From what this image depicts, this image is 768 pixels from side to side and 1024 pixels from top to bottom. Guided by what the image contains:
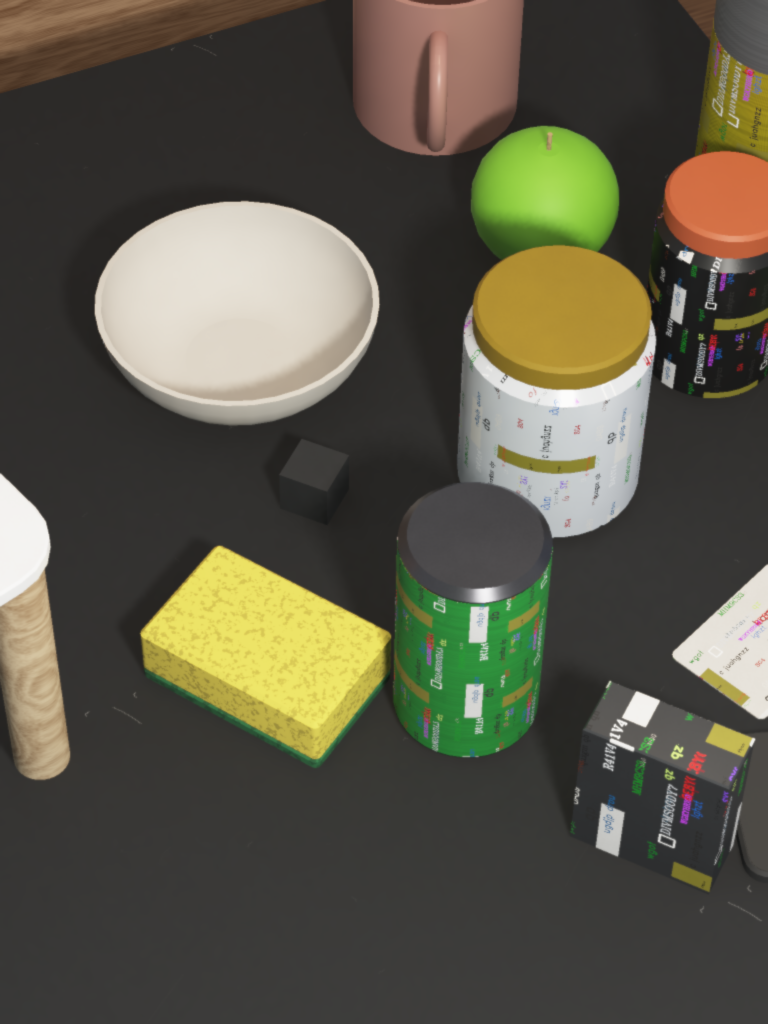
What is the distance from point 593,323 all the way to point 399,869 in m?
0.26

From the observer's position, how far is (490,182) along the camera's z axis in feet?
4.47

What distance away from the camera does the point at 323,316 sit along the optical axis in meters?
1.36

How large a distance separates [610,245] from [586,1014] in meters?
0.46

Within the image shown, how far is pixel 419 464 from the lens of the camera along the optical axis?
51.81 inches

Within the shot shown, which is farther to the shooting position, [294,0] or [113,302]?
[294,0]

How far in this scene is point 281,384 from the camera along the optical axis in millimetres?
1343

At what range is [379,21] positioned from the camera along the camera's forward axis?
1.40m

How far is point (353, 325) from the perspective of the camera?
1346 millimetres

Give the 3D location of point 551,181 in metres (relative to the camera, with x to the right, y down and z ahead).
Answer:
(0.085, -0.167, 1.349)

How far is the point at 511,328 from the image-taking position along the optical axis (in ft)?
3.97

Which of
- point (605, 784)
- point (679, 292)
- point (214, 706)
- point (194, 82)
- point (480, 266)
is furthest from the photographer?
point (194, 82)

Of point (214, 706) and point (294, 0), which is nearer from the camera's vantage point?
point (214, 706)

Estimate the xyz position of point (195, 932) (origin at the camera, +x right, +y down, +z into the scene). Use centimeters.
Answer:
(-8.1, 18.0, 114.5)

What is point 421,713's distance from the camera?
46.70 inches

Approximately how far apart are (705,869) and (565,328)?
9.90 inches

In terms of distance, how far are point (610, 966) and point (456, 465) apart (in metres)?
0.29

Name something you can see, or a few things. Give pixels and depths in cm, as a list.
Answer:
- box (660,786): 111.8 cm
- jar (711,276): 127.4 cm
